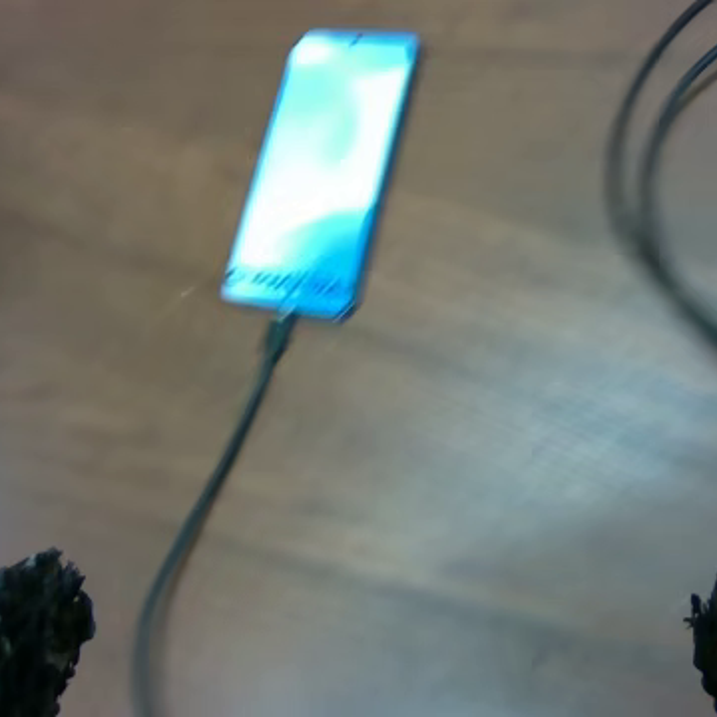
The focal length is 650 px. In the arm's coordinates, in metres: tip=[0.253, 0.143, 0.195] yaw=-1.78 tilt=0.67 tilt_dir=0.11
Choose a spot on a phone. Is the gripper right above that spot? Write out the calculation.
Phone: pixel (299, 251)
Spot straight below the gripper: (513, 523)
Error right in the image ≈ -0.106 m
Error up in the image ≈ 0.136 m
Image right, in the arm's axes = (cos(yaw), sin(yaw)) = (cos(-1.78), sin(-1.78)) = (-0.208, -0.978)
Image up, in the arm's axes = (-sin(yaw), cos(yaw)) = (0.978, -0.208)
Move = error right × image right + error up × image up = -0.106 × (-0.208, -0.978) + 0.136 × (0.978, -0.208) = (0.155, 0.075) m
Target = tip + move = (0.253, 0.143) + (0.155, 0.075) = (0.408, 0.218) m
Distance to move = √(0.155² + 0.075²) = 0.172 m
Lined up (within 0.02 m)? 0.172 ≥ 0.02, so no
